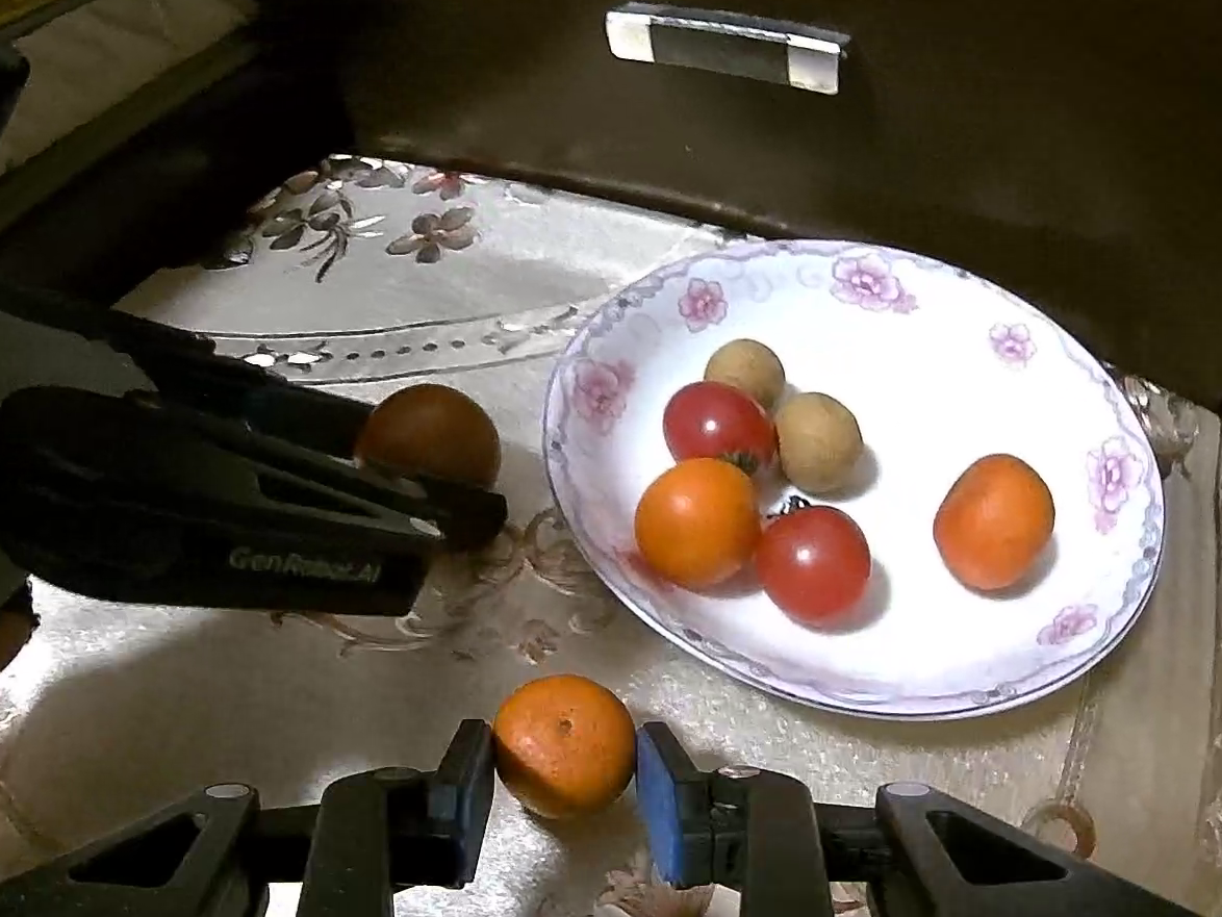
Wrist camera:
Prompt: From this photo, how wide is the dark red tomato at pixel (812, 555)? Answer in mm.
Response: 28

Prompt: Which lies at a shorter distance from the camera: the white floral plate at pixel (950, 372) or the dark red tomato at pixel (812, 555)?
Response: dark red tomato

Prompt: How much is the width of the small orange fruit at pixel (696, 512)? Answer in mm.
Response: 32

